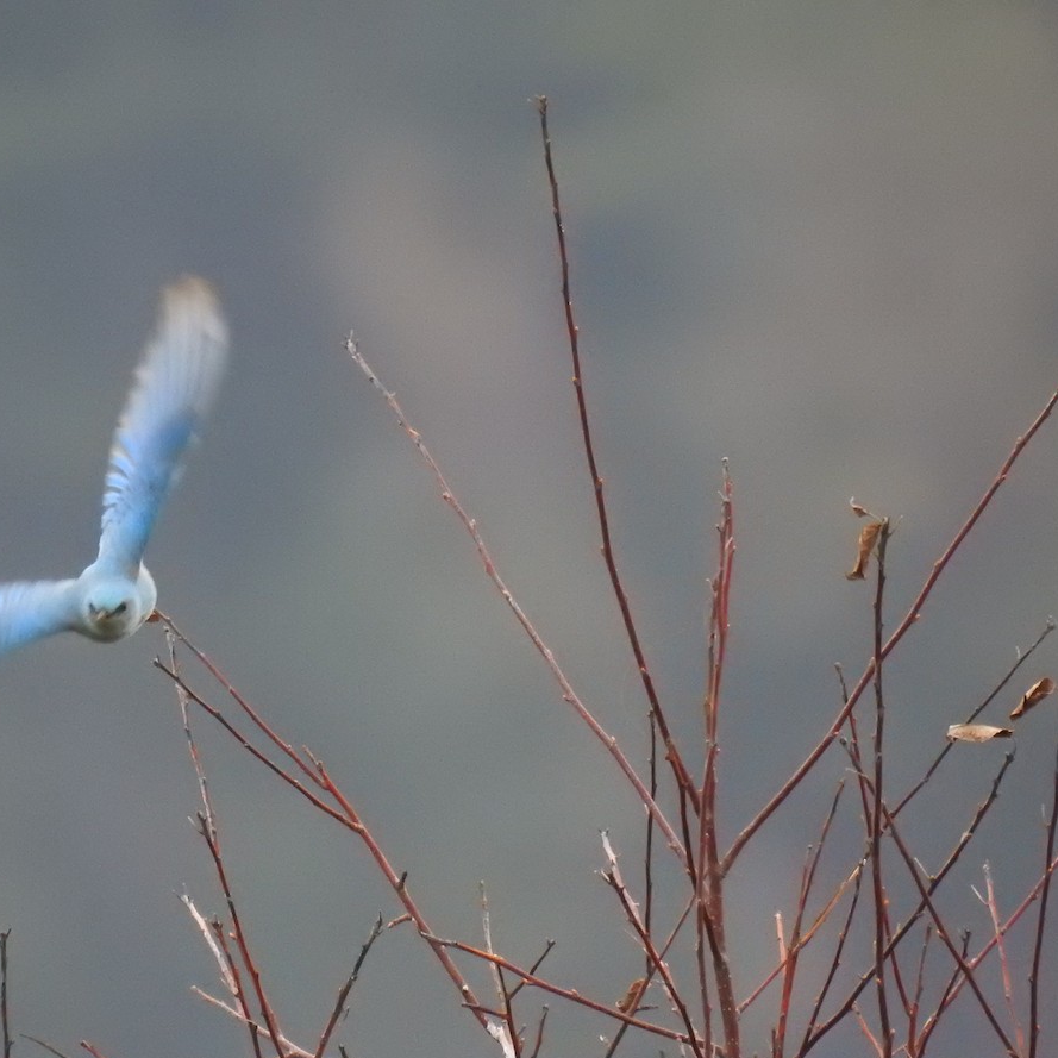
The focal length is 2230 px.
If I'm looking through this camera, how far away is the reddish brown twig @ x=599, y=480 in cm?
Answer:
~94 centimetres
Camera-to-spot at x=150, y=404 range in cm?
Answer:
~110 centimetres
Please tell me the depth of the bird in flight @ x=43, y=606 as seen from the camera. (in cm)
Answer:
~101 centimetres
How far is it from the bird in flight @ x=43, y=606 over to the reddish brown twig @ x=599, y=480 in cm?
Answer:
~26 centimetres
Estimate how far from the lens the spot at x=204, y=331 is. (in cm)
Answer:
~107 centimetres
